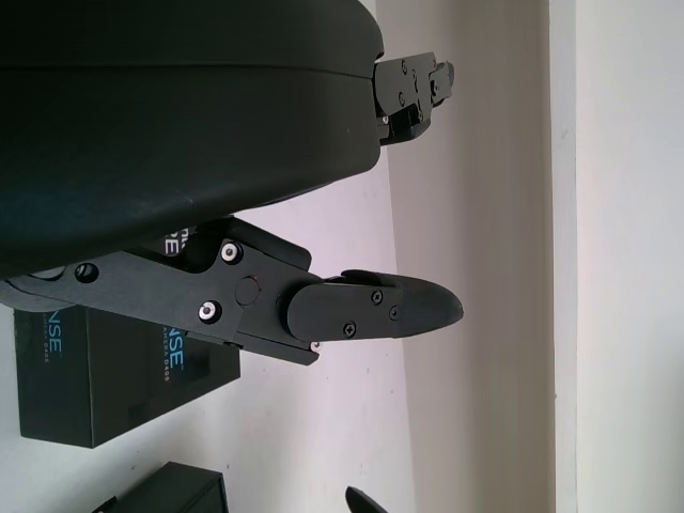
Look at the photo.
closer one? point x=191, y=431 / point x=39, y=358 Point x=39, y=358.
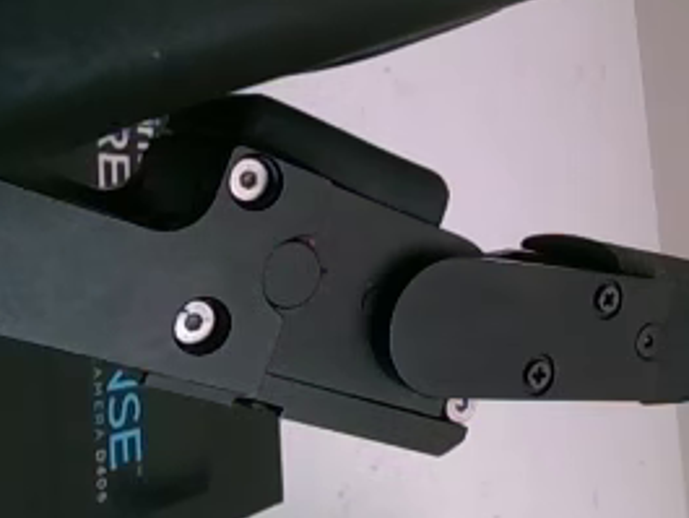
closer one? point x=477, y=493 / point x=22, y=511 Point x=22, y=511.
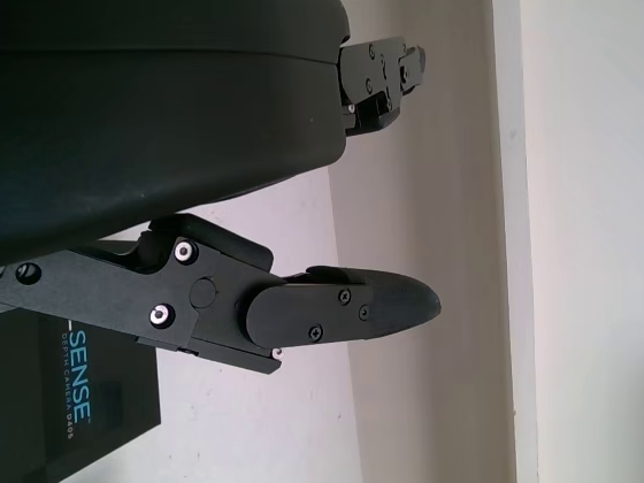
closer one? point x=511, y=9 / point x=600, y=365 Point x=511, y=9.
